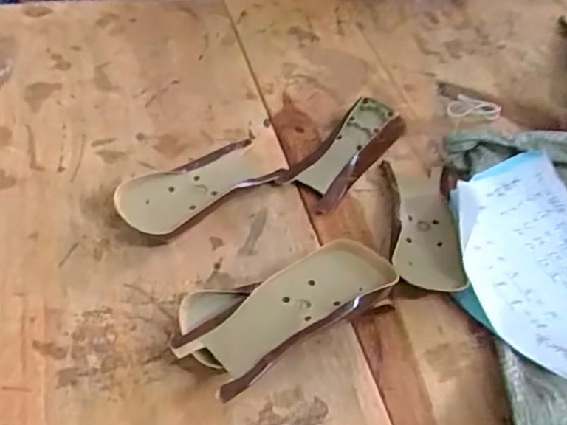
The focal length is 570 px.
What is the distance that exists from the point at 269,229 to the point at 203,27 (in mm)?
249

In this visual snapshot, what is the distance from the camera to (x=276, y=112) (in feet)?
1.525

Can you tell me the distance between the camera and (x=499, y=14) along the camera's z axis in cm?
60.7

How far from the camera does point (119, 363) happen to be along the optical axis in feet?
1.001

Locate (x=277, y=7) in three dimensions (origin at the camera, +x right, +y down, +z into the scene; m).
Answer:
(-0.006, -0.206, 0.579)

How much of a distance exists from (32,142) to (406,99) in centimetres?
30.1

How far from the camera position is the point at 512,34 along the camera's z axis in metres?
0.596

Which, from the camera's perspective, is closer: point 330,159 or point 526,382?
point 526,382

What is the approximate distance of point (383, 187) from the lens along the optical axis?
1.356 ft

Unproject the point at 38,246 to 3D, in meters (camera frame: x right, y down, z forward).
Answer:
(-0.149, 0.020, 0.350)

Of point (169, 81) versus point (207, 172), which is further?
point (169, 81)

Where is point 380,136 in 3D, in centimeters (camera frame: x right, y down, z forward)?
(7.3, -5.7, 43.2)

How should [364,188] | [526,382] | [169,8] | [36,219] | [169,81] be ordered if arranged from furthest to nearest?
[169,8] → [169,81] → [364,188] → [36,219] → [526,382]

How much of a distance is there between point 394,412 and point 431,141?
23.0 centimetres

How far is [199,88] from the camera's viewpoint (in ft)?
1.554

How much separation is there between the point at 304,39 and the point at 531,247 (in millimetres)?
285

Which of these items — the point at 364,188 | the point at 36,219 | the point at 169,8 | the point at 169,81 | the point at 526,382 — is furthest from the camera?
the point at 169,8

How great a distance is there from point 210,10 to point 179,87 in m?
0.117

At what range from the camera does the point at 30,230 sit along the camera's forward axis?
35.7 cm

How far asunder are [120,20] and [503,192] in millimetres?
359

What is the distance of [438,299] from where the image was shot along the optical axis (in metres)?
0.355

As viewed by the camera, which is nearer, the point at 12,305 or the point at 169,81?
the point at 12,305

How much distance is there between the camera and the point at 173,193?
0.371m
